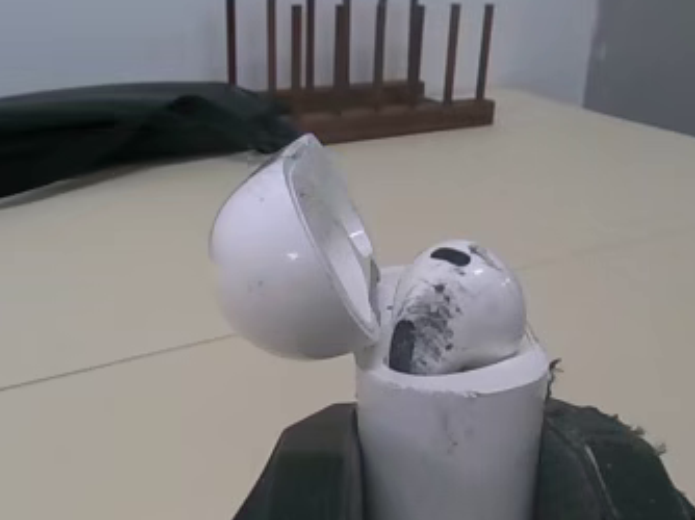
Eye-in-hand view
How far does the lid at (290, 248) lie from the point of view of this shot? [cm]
around 7.8 centimetres
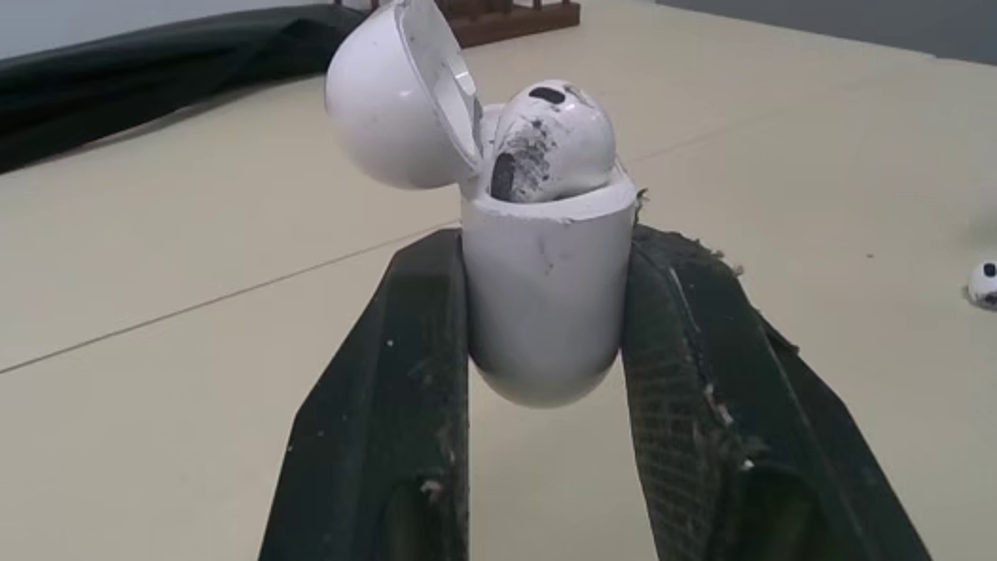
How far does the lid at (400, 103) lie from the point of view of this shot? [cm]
around 7.7 centimetres
